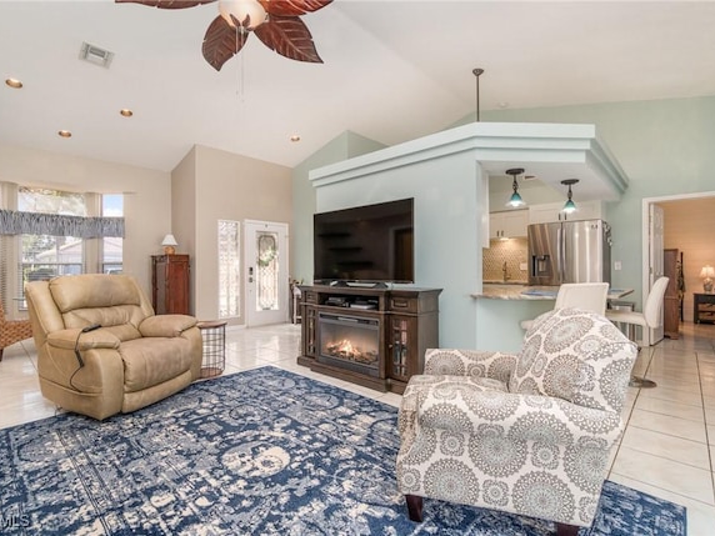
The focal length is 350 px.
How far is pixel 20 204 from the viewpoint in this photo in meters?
5.23

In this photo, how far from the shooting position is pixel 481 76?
4709mm

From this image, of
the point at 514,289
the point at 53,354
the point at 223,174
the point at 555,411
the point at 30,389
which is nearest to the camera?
the point at 555,411

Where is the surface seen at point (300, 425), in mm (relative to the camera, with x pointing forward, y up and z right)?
(2504, -1131, -411)

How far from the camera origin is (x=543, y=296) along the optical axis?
9.96 ft

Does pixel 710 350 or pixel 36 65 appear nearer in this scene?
pixel 36 65

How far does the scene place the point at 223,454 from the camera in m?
2.10

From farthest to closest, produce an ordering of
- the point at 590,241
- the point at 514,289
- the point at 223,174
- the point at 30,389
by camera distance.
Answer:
the point at 223,174 > the point at 590,241 > the point at 514,289 > the point at 30,389

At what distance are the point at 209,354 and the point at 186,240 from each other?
2.51 m

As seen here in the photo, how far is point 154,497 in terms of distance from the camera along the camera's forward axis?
1.68 metres

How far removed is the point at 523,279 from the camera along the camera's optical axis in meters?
6.69

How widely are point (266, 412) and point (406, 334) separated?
4.45 feet

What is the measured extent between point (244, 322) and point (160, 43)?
4495 mm

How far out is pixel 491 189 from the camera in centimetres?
669

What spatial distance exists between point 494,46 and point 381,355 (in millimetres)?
3577

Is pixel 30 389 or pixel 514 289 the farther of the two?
pixel 514 289

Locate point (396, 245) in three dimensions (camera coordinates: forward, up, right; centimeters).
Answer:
(344, 22, 38)

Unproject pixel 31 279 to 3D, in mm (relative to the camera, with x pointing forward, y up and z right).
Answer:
(5310, -177, -5136)

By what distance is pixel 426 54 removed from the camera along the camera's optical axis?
167 inches

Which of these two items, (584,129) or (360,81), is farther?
(360,81)

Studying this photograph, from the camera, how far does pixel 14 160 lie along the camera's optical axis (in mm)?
4886

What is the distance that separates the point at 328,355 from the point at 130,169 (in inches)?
201

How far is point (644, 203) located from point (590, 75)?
1970 millimetres
